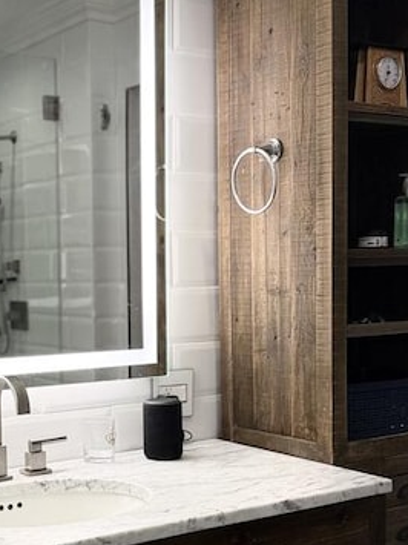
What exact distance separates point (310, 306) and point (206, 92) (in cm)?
67

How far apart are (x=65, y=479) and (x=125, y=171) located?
82 cm

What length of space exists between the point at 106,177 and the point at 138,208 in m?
0.12

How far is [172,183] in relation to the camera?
99.1 inches

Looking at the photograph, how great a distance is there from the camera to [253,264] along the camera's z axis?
249cm

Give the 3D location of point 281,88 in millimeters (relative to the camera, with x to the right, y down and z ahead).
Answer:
(187, -453, 2417)

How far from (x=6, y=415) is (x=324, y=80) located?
1095 mm

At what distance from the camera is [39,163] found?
2287 millimetres

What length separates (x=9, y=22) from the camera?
7.33 ft

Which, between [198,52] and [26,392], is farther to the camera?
[198,52]

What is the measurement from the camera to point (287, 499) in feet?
6.29

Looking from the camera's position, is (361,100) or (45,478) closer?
(45,478)

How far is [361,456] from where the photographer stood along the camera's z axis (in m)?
2.35

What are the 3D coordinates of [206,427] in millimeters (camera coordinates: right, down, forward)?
(7, 430, 2571)

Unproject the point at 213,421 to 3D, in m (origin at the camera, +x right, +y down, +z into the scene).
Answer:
(0.03, 0.42, 2.59)

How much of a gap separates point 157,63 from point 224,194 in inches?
15.1

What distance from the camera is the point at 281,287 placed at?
2.41 m

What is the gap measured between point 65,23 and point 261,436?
117 cm

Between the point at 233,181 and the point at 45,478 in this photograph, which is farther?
the point at 233,181

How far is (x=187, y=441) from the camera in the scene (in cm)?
251

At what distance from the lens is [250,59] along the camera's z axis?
8.22 ft
